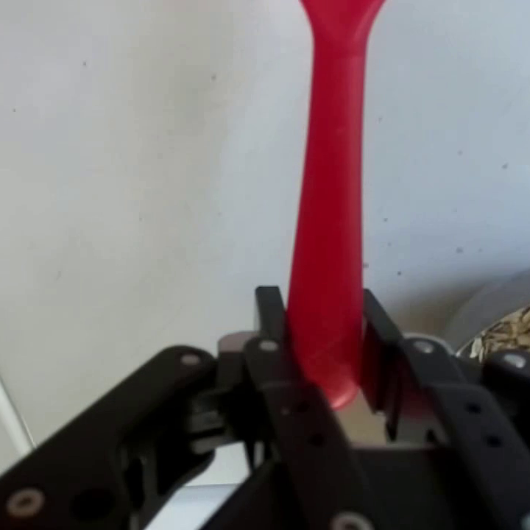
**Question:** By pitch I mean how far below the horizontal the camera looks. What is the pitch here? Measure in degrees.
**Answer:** 66 degrees

